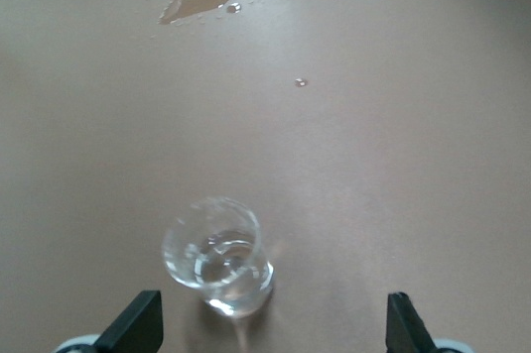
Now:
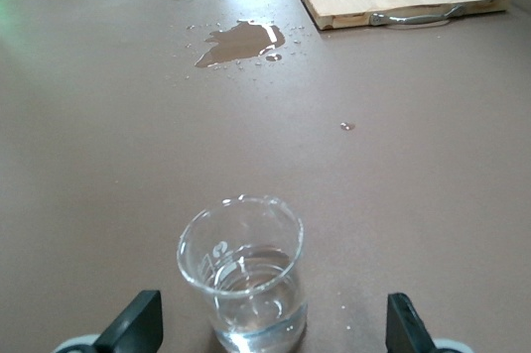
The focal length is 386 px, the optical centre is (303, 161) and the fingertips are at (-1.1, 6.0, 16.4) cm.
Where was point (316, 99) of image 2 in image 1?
[273, 54]
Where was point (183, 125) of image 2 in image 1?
[153, 91]
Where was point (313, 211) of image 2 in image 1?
[273, 180]
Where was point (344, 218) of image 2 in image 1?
[302, 186]
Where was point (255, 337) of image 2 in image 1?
[236, 302]
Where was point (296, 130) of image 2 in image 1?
[255, 90]
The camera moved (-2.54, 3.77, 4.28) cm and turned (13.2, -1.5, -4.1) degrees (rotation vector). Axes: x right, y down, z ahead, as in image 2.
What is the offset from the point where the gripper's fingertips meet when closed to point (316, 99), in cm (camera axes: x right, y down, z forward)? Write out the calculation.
Match in image 1: (273, 54)
Lens distortion: small
Without the rotation = (273, 54) rotated by (-13.2, 1.5, 4.1) degrees = (288, 144)
Disparity in y = 144 − 99 = 45 px
Pixels from centre = 144 − 161 = -17 px
Depth = (focal length × move down − pixels from centre × move ahead) ÷ disparity = (386 × 3.77 − (-17) × 4.28) ÷ 45 = (1455.22 − (-72.76)) ÷ 45 = 1527.98 ÷ 45 = 34.0 cm
Right of the camera = (x − centre x) × depth ÷ focal length = (316 − 303) × 34.0 ÷ 386 = 1.1 cm
Down from the camera = (y − centre y) × depth ÷ focal length = (99 − 161) × 34.0 ÷ 386 = -5.5 cm
Offset = (right, down, depth) − fingertips = (1.1, -5.5, 34.0) − (-1.1, 6.0, 16.4) = (2.2, -11.5, 17.6) cm
Would the fingertips close on that exact spot? no
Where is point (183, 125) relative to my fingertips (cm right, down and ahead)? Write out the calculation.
Match in image 1: (153, 91)
Lens distortion: small
Without the rotation = (153, 91) rotated by (-13.2, 1.5, 4.1) degrees = (169, 171)
Disparity in y = 171 − 125 = 46 px
Pixels from centre = 171 − 161 = 10 px
Depth = (focal length × move down − pixels from centre × move ahead) ÷ disparity = (386 × 3.77 − 10 × 4.28) ÷ 46 = (1455.22 − 42.8) ÷ 46 = 1412.42 ÷ 46 = 30.7 cm
Right of the camera = (x − centre x) × depth ÷ focal length = (183 − 303) × 30.7 ÷ 386 = -9.5 cm
Down from the camera = (y − centre y) × depth ÷ focal length = (125 − 161) × 30.7 ÷ 386 = -2.9 cm
Offset = (right, down, depth) − fingertips = (-9.5, -2.9, 30.7) − (-1.1, 6.0, 16.4) = (-8.4, -8.9, 14.3) cm
Would the fingertips close on that exact spot? no
